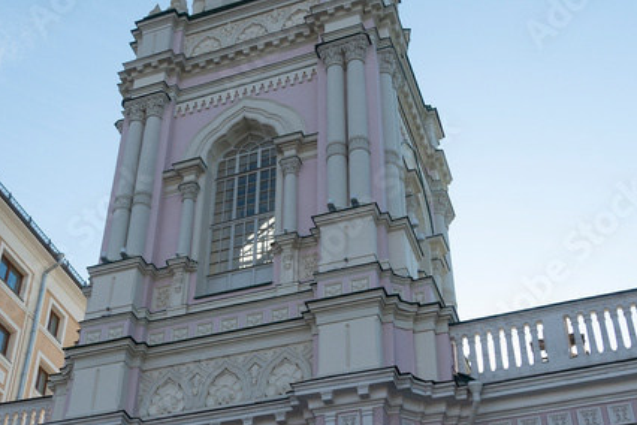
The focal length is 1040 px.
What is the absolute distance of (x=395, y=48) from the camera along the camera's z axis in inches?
846

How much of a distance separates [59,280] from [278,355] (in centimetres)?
2076

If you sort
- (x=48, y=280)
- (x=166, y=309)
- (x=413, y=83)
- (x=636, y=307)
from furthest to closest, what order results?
(x=48, y=280)
(x=413, y=83)
(x=166, y=309)
(x=636, y=307)

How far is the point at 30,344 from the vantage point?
32.8 meters

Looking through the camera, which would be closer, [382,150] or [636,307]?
[636,307]

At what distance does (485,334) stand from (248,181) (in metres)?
6.50

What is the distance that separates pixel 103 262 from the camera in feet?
63.7

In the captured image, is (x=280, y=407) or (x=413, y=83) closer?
(x=280, y=407)

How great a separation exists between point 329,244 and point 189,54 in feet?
24.9

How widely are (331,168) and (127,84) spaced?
618 cm

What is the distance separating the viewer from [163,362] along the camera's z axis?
17794 mm

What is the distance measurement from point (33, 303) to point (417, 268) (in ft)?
61.2

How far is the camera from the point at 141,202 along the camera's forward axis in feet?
66.7

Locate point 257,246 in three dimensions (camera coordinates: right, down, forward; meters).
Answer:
(-1.16, 0.64, 19.56)

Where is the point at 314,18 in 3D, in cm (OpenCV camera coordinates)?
(-11, -406, 2203)

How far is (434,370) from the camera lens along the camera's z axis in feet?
52.9

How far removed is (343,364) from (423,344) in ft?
4.45

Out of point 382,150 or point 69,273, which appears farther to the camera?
point 69,273

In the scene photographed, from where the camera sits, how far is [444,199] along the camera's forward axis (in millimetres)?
25902

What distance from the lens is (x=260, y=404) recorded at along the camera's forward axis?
639 inches

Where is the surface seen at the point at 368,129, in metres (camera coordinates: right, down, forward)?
(0.91, -1.55, 19.73)

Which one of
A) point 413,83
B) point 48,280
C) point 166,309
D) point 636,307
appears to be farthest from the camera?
point 48,280

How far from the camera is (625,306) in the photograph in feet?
51.7
